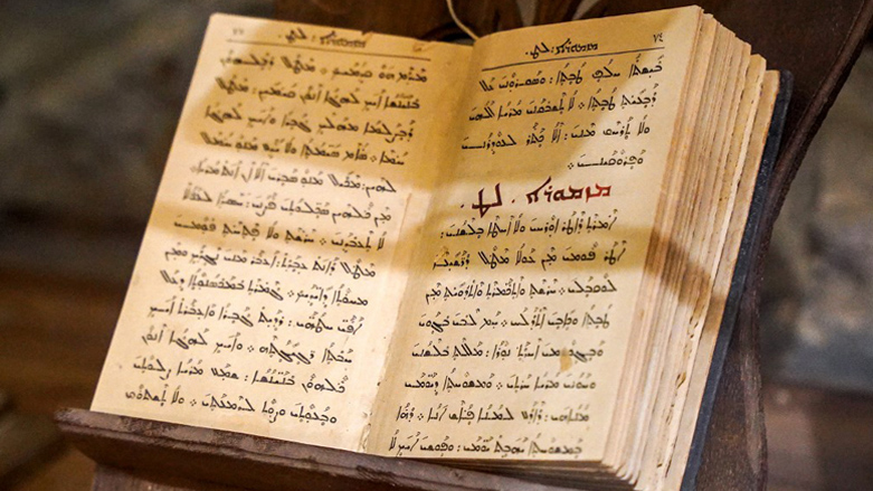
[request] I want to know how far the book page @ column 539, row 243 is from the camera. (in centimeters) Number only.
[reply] 67.1
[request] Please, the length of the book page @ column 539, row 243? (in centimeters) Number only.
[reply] 21.0
